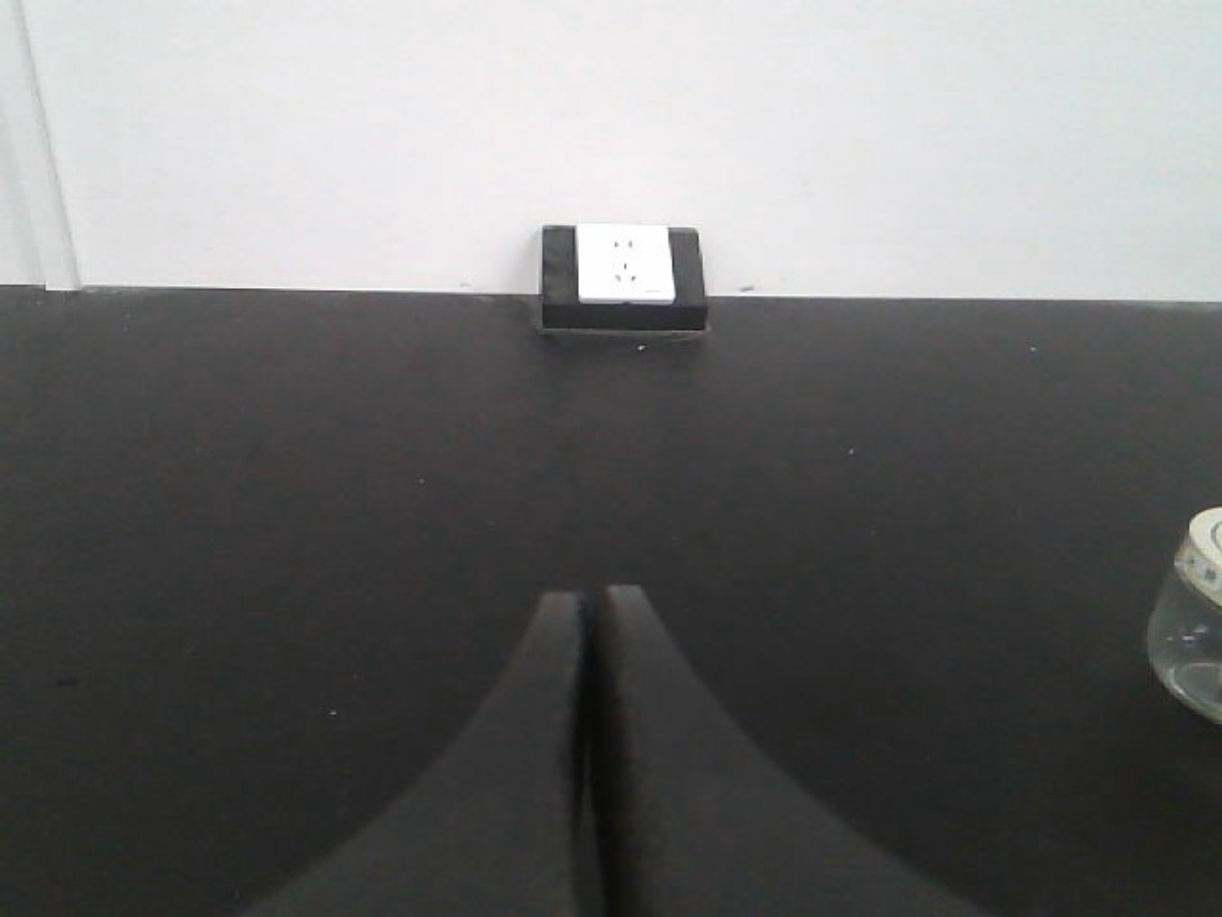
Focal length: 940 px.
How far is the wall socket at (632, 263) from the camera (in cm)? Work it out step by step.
Real size ≈ 8.6 cm
Edges: (577, 263), (673, 263)
Size in the image = 673 - 577 = 96 px
Depth = focal length * real size / size in the image = 940 * 8.6 / 96 = 84.2 cm
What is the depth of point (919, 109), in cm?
84.9
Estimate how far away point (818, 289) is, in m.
0.925
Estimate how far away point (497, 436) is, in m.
0.651
